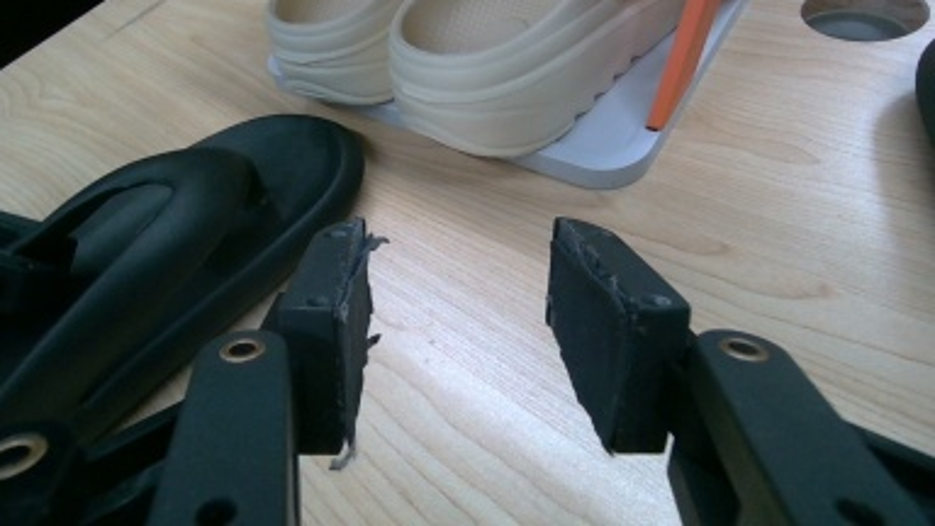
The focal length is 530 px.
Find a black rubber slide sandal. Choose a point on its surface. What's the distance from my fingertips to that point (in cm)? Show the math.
Where the fingertips would meet: at (459, 264), depth ≈ 11.2 cm
Black rubber slide sandal: at (191, 227), depth ≈ 20.0 cm
Ahead = object depth - fingertip depth = 20.0 - 11.2 = 8.8 cm
Right of the fingertips ≈ -9.4 cm
Down from the fingertips ≈ -0.9 cm
Straight-line distance = √(ahead² + right² + down²) = √(8.8² + (-9.4)² + (-0.9)²) = 12.9 cm
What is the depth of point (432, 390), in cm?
19.5
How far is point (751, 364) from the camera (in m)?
0.065
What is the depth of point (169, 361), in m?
0.212
